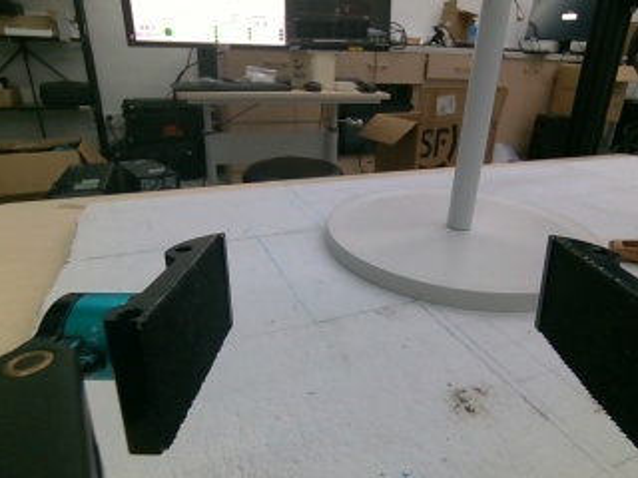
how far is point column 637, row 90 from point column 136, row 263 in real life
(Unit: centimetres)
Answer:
about 395.1 centimetres
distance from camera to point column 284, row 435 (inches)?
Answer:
about 6.4 inches
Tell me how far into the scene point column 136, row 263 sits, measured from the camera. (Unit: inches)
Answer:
about 11.7 inches
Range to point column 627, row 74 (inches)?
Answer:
about 108.7 inches
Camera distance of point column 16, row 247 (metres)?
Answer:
about 0.357 metres
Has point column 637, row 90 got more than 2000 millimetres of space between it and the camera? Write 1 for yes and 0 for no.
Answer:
1
